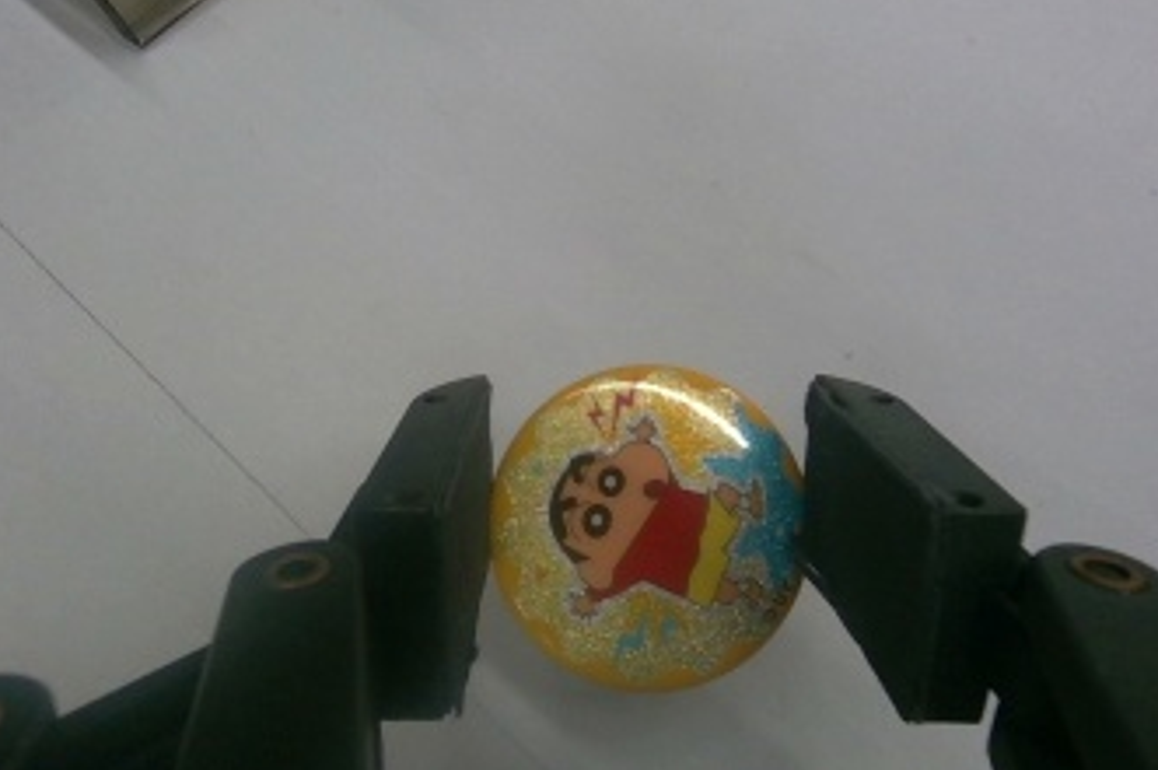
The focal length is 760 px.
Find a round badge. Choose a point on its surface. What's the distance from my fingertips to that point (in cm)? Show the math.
Where the fingertips would meet: pixel (643, 439), depth ≈ 11.2 cm
Round badge: pixel (648, 474), depth ≈ 8.5 cm
Forward = object depth - fingertip depth = 8.5 - 11.2 = -2.7 cm
Right of the fingertips ≈ -0.1 cm
Down from the fingertips ≈ 0.2 cm
Total distance = sqrt(forward^2 + right^2 + down^2) = sqrt((-2.7)^2 + (-0.1)^2 + 0.2^2) = 2.7 cm
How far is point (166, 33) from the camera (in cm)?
18.9
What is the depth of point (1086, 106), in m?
0.174
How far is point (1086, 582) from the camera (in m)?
0.064
